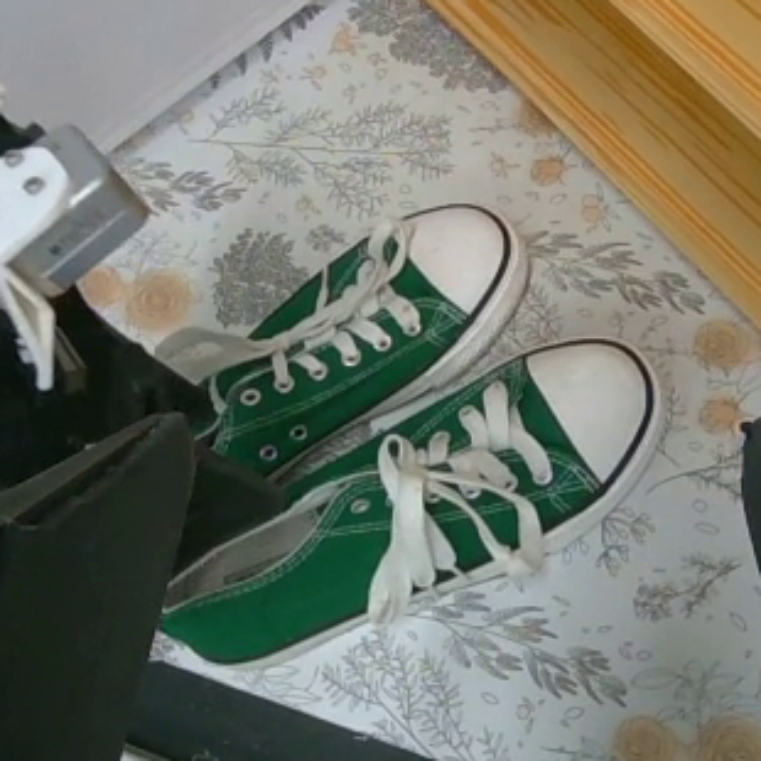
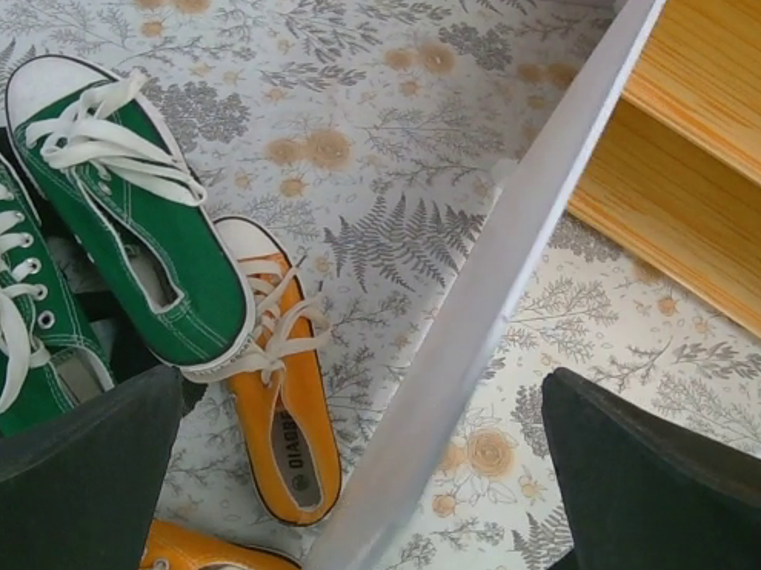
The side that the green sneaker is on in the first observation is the right.
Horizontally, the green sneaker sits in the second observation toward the left.
